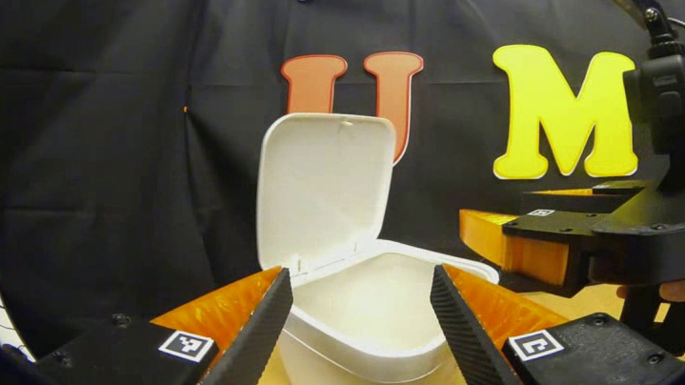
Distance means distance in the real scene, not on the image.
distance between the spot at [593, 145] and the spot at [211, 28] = 36.9in.
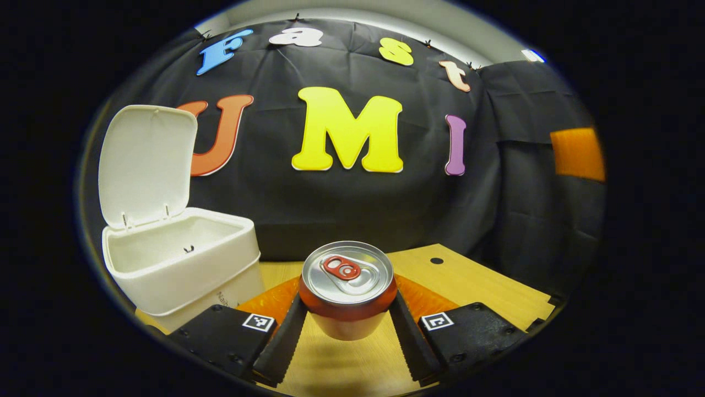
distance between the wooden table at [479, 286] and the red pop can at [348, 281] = 21.5in.
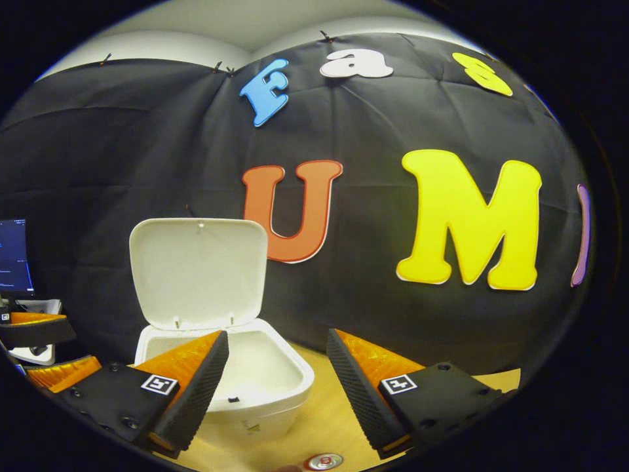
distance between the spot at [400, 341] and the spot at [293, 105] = 32.4in.
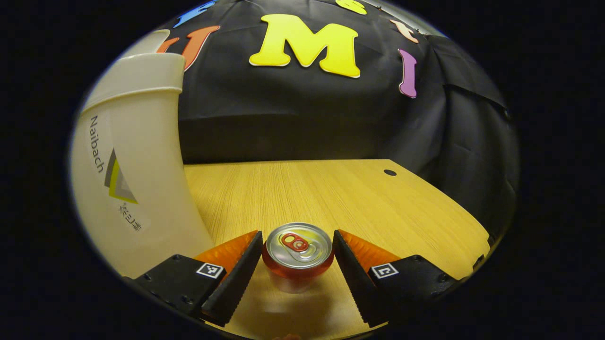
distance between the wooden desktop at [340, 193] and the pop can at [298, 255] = 10.7in.
